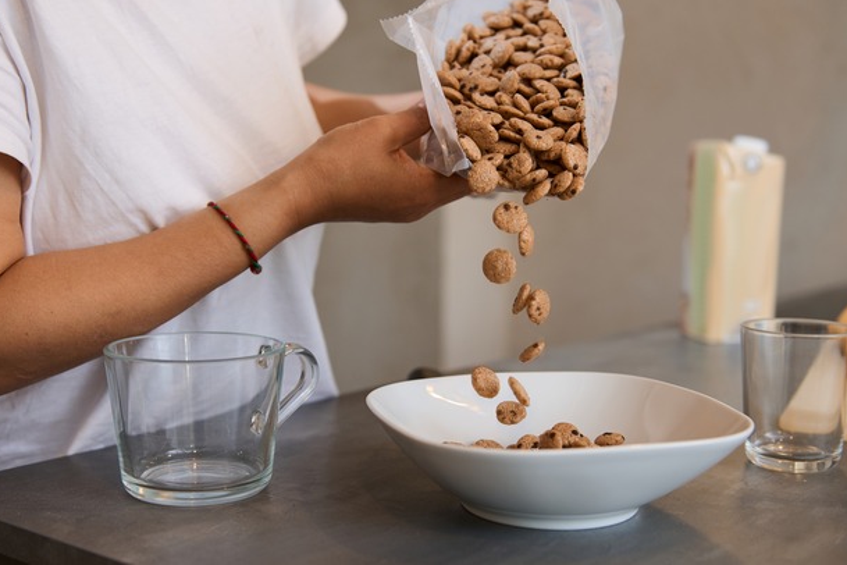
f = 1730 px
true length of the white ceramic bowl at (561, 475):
21.3 cm
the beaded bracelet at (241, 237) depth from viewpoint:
118.0 cm
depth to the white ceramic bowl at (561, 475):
100.0 cm
